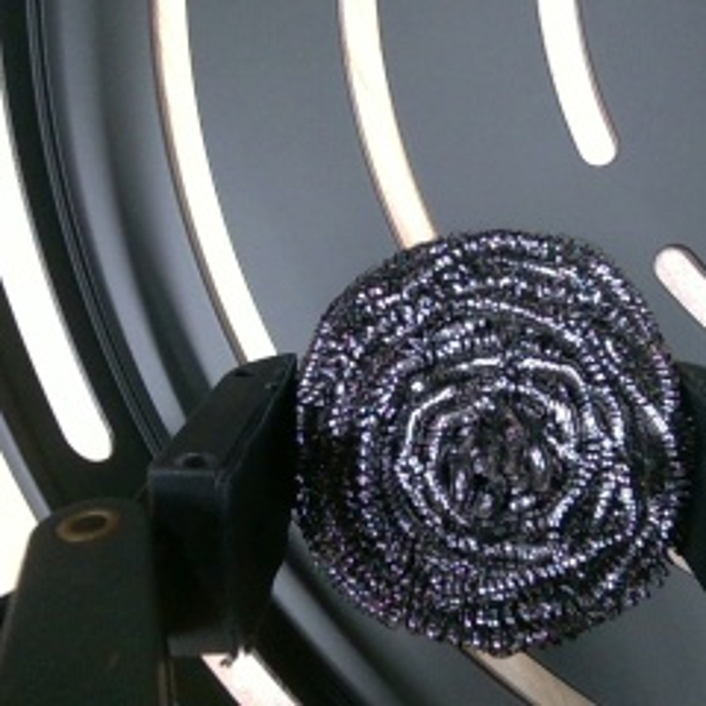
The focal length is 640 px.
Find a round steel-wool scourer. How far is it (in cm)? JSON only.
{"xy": [495, 436], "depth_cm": 6.9}
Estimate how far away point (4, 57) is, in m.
0.137
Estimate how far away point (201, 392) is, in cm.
13.5
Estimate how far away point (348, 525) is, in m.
0.073
